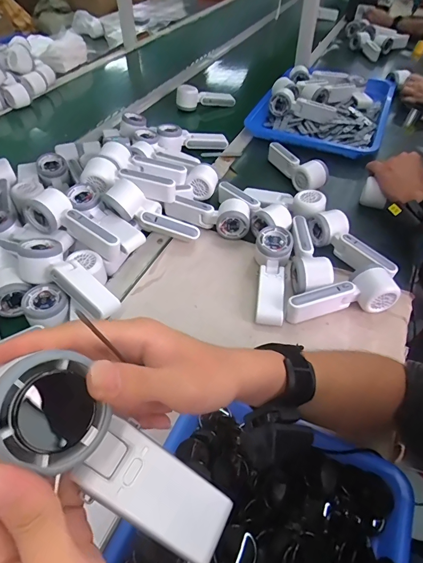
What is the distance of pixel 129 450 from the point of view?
0.689 ft

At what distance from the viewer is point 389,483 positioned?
37.7 cm

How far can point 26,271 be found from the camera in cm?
51.8

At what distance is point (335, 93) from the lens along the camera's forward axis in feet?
3.106

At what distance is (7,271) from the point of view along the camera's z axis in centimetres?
53.0

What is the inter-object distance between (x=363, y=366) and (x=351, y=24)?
4.989ft

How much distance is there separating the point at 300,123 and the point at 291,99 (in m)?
0.062

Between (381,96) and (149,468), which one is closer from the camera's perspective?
(149,468)

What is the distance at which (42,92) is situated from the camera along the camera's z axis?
1.049 metres

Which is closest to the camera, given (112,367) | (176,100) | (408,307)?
(112,367)

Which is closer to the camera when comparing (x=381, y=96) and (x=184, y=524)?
(x=184, y=524)

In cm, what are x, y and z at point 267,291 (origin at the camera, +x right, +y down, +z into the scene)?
(8.3, 1.5, 53.2)

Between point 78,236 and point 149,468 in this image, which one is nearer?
point 149,468

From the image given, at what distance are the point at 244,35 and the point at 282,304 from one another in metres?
1.063

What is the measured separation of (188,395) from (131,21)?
147.2cm

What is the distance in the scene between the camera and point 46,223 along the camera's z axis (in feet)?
1.867

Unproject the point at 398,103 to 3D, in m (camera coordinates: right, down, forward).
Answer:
(0.531, -0.506, 1.019)

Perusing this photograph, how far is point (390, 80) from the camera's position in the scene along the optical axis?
1078 millimetres

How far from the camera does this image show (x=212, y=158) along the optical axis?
84.5cm

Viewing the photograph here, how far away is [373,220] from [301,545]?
603 mm

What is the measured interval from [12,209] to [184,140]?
39.9 centimetres

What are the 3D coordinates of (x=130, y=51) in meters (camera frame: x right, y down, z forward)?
(-0.303, -0.863, 1.346)

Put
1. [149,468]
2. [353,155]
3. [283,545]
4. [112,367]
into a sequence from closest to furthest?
[112,367] → [149,468] → [283,545] → [353,155]
